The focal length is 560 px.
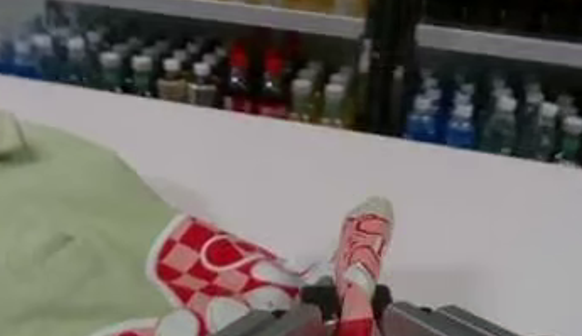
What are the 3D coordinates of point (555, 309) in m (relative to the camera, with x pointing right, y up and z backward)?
(0.128, -0.068, -0.260)

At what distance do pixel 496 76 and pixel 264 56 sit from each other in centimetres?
51.7

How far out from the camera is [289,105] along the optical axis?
1.202 meters

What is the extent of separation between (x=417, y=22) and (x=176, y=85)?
0.524 m

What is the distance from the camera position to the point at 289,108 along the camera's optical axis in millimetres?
1202

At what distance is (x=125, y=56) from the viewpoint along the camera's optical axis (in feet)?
4.208

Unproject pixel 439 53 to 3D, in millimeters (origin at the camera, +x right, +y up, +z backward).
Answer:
(352, 271, -1301)

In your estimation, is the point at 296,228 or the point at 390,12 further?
the point at 390,12

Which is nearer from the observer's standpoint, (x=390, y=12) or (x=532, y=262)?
(x=532, y=262)

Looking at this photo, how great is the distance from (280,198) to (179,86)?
0.932m

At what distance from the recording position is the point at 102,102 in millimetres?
448

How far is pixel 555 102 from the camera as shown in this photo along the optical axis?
1173mm

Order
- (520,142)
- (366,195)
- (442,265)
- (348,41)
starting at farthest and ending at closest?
(348,41)
(520,142)
(366,195)
(442,265)

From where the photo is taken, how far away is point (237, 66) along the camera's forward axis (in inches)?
46.72

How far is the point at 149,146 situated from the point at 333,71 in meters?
0.936

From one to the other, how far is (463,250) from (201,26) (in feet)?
4.005

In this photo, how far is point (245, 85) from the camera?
1.186m

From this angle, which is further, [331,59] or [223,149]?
[331,59]

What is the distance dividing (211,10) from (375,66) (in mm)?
355

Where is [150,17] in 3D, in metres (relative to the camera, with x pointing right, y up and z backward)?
(-0.346, 0.375, -1.429)

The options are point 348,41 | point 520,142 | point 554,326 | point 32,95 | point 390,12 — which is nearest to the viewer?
point 554,326

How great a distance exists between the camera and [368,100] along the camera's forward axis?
3.347 ft

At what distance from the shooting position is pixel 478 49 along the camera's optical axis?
3.371 ft
